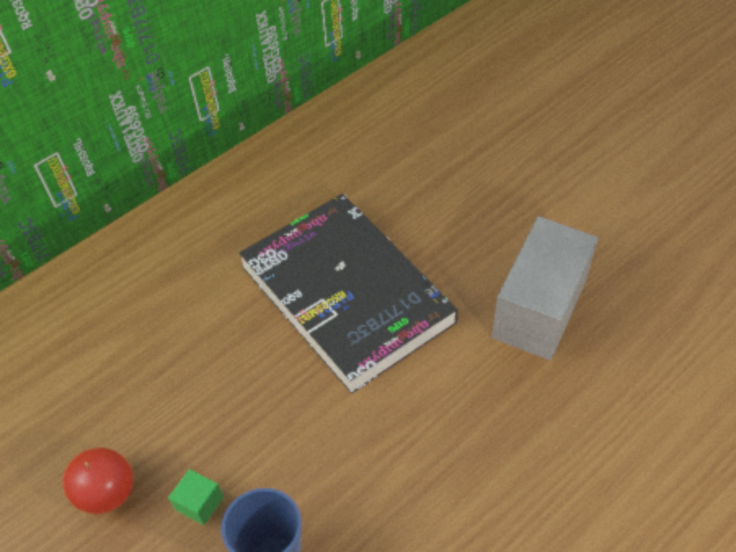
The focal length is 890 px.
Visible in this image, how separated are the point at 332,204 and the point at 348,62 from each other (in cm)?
39.9

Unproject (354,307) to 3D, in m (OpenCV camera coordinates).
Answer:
(-0.014, 0.036, 0.989)

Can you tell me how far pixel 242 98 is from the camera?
128.6cm

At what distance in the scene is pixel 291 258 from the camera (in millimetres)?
1033

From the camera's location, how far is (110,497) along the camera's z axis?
0.85 m

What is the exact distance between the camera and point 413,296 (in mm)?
996

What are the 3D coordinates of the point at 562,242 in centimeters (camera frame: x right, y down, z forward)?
(21.2, -3.6, 96.5)

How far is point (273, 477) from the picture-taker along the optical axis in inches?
35.51

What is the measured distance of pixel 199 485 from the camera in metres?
0.86

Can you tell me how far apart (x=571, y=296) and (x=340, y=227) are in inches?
11.43

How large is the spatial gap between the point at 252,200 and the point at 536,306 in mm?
398

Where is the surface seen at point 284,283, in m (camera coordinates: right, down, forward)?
(-0.093, 0.009, 1.013)

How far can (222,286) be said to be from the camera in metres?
1.05

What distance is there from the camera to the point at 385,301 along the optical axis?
3.258ft

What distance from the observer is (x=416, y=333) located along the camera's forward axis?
3.169 ft

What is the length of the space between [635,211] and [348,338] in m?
0.40
